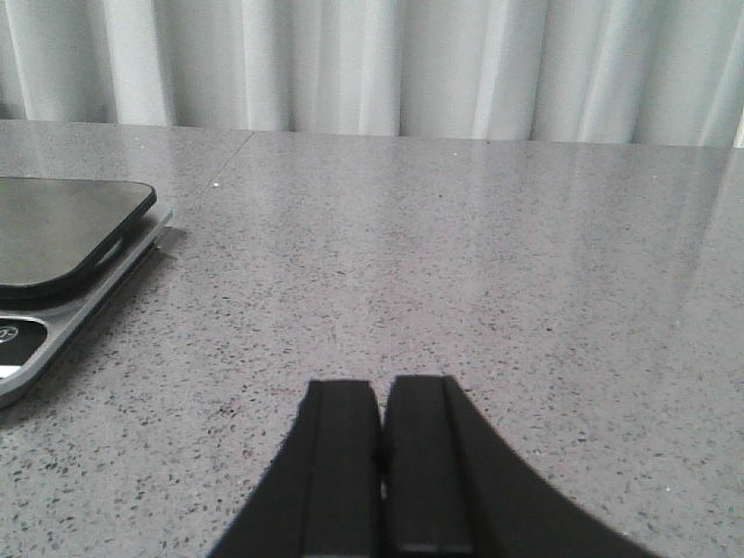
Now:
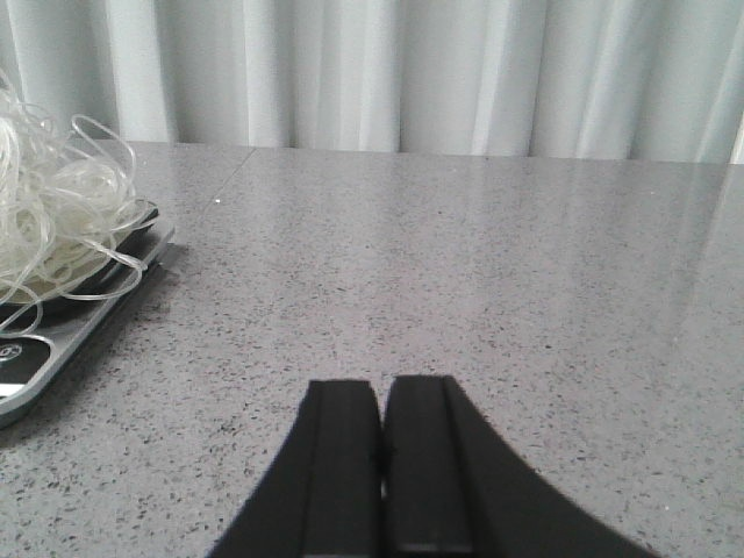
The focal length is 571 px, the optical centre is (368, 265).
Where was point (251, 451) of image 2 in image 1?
[250, 433]
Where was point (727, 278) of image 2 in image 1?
[729, 261]
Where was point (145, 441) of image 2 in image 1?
[144, 422]
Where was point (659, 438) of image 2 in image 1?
[660, 420]
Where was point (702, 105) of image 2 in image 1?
[706, 88]
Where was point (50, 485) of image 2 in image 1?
[48, 466]
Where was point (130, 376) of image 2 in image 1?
[128, 358]
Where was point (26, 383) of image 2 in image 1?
[22, 364]
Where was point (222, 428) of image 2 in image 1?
[221, 410]
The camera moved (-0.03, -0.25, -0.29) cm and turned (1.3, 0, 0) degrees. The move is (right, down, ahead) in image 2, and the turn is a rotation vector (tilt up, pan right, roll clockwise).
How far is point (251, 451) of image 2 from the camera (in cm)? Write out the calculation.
In image 1: (250, 433)
Lens distortion: small
Without the rotation = (250, 433) rotated by (-1.3, 0, 0) degrees = (249, 447)
Parallax in y = 447 - 451 = -4 px, too small to triangulate
Estimated depth ≈ 22.9 cm
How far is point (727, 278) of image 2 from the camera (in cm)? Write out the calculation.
In image 1: (729, 261)
Lens distortion: small
Without the rotation = (729, 261) rotated by (-1.3, 0, 0) degrees = (729, 274)
Parallax in y = 274 - 278 = -4 px, too small to triangulate
Estimated depth ≈ 39.5 cm
